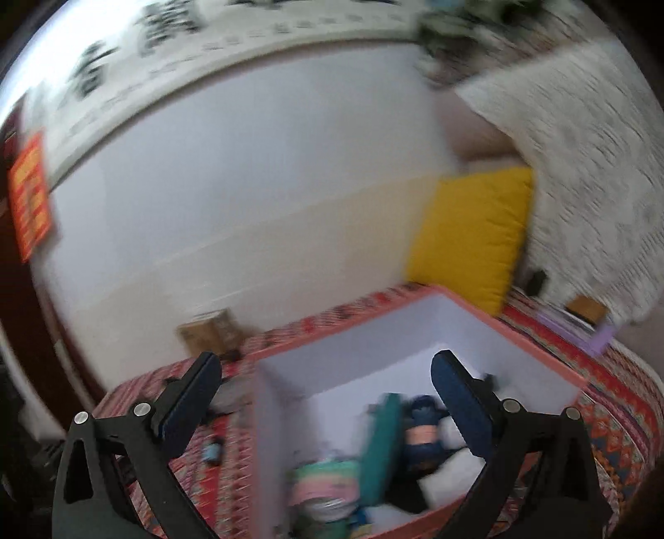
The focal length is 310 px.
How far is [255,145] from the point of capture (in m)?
0.66

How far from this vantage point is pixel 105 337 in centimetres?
72.1

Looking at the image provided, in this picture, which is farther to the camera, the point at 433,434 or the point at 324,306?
the point at 324,306

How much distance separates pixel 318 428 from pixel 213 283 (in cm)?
55.7

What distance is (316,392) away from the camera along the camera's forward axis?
0.43 metres

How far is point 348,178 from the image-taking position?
2.372 feet

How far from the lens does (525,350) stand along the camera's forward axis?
22.1 cm

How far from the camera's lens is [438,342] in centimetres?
45.2

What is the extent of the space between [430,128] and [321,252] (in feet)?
1.88

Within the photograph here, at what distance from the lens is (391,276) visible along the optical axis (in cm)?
82.5

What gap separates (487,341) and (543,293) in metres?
0.32

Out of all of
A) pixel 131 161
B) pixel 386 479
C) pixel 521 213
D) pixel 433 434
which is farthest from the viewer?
pixel 131 161

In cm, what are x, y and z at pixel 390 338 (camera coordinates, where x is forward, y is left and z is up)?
(43.0, -11.5, -9.7)

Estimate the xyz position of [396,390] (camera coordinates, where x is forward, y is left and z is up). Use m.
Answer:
(0.385, -0.119, -0.178)

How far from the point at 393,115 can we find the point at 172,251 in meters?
0.82

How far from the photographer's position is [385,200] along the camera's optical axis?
0.76m

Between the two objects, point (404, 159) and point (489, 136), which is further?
point (404, 159)

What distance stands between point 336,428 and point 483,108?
75.5 centimetres

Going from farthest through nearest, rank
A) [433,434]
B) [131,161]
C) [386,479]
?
[131,161]
[433,434]
[386,479]

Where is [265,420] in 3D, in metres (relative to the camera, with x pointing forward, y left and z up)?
(0.312, 0.080, -0.190)

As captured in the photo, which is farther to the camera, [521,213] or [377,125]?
[377,125]

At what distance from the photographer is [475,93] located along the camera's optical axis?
43.4cm

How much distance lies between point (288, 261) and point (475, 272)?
1.690 ft
